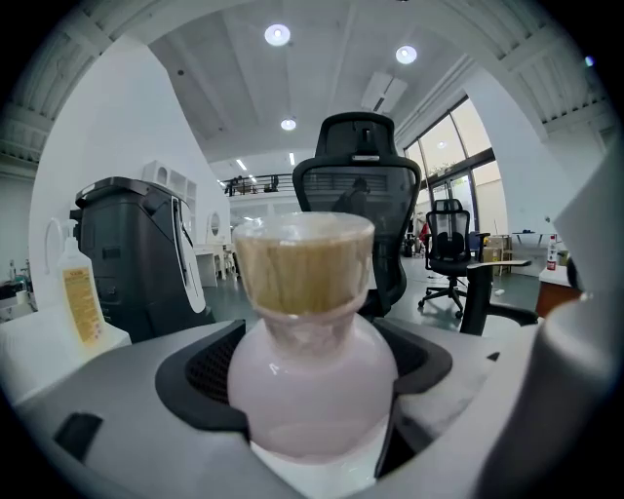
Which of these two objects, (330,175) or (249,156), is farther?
(249,156)

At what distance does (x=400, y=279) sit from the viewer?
621mm

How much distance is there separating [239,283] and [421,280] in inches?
125.41

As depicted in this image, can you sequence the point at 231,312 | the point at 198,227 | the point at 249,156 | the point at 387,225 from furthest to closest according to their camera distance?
the point at 249,156 > the point at 198,227 > the point at 231,312 > the point at 387,225

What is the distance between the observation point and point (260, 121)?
4.15 m

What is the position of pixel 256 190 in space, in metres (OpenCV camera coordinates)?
(-2.200, -2.406, 5.626)

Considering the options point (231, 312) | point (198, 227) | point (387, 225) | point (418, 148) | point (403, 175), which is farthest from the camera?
point (418, 148)

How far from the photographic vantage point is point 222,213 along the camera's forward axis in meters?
3.50

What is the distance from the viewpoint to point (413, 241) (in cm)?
415.6

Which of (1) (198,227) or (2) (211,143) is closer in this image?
(1) (198,227)

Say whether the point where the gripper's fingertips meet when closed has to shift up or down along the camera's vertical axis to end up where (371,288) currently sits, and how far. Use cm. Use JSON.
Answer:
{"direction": "down", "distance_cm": 11.3}

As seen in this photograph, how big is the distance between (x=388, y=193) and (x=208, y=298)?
2.27m

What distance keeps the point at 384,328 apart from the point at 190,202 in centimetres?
295.8

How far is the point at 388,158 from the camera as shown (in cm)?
44.9

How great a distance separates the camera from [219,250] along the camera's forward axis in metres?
2.79

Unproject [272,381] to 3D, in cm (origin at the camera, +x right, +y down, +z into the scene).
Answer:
(-1.6, 5.6, 4.9)

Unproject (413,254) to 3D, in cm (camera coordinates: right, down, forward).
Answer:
(332.0, 18.6, 419.3)

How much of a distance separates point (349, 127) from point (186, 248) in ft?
3.56

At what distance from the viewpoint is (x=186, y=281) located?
2.419ft

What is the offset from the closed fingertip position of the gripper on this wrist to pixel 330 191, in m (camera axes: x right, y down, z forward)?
(0.065, -0.272, 0.424)

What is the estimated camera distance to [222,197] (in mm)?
3514

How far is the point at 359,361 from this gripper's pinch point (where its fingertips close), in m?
0.06

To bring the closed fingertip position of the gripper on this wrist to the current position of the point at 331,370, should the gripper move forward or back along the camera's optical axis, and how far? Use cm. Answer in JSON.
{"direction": "back", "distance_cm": 5.9}

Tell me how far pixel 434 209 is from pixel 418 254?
3359mm

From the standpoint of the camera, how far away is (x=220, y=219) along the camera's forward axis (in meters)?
3.33

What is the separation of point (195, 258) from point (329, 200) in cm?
102.0
